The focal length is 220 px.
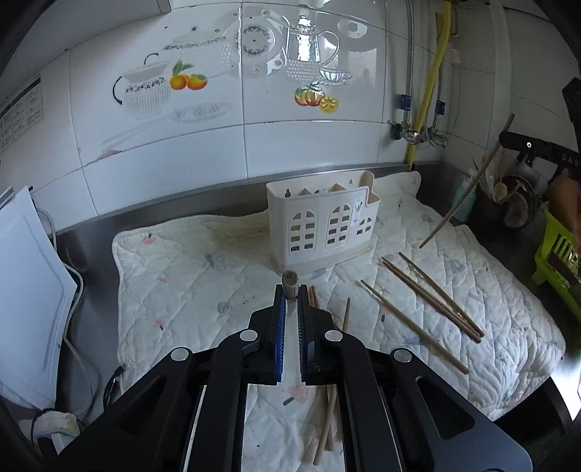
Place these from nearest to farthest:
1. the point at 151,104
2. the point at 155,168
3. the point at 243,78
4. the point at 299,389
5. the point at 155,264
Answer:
the point at 299,389 → the point at 151,104 → the point at 243,78 → the point at 155,168 → the point at 155,264

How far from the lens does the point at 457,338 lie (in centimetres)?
24.7

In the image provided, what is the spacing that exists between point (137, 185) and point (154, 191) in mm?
38

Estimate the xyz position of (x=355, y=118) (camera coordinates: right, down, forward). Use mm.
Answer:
(141, -260, 440)

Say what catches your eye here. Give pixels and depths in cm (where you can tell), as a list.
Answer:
- cream utensil caddy (323,225): 33.7 cm
- steel counter (84,254)
- quilted mat (182,276): 35.9 cm

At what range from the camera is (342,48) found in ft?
1.091

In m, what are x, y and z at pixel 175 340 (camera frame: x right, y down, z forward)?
(-0.165, 0.148, 0.259)

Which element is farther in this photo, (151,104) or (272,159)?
(272,159)

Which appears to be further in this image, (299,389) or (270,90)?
(270,90)

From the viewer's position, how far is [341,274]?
0.373 metres

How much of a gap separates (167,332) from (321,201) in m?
0.294

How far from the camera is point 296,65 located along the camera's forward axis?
1.087 feet

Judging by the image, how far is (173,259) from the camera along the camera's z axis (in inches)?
15.21

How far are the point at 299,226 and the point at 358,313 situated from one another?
157mm

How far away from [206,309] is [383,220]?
1.423 ft

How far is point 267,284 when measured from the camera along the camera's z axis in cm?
35.2

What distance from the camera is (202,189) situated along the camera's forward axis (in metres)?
0.391

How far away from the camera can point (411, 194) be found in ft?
1.968
